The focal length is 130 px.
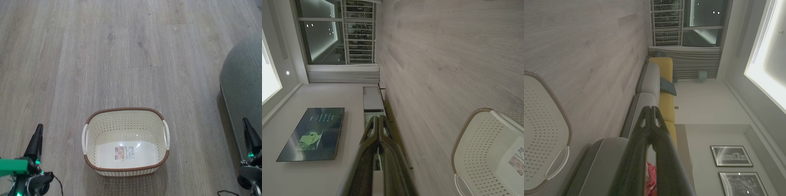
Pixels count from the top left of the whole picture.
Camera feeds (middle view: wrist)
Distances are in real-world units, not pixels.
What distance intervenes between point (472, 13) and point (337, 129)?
2049 mm

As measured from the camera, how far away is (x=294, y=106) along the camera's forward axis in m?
2.68

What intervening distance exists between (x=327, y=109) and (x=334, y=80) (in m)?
1.66

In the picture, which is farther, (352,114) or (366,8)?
(366,8)

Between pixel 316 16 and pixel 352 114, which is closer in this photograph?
pixel 352 114

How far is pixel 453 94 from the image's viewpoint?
79.4 cm

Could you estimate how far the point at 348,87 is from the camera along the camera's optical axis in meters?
3.77

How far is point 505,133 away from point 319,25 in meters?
4.77

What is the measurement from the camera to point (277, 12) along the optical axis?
3.08 m

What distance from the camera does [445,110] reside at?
2.890 feet

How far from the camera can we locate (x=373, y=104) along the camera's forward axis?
2.28 m

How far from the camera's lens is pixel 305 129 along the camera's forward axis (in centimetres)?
197.7

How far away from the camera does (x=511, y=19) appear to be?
0.47 meters

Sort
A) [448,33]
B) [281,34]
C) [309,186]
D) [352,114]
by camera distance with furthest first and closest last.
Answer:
[281,34], [352,114], [309,186], [448,33]

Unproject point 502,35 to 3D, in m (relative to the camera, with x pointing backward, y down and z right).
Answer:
(-0.508, -0.219, 0.382)

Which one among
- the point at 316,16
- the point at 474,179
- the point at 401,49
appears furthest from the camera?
the point at 316,16

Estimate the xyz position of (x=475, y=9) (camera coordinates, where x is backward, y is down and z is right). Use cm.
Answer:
(-61.5, -38.2, 35.5)

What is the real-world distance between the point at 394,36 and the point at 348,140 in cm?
176.3

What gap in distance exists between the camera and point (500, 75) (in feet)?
1.73

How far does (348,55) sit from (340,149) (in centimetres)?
313.2

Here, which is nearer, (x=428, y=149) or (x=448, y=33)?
(x=448, y=33)

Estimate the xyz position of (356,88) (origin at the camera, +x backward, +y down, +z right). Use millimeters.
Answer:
(-3730, -260, -1012)

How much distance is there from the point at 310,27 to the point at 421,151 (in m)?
4.53
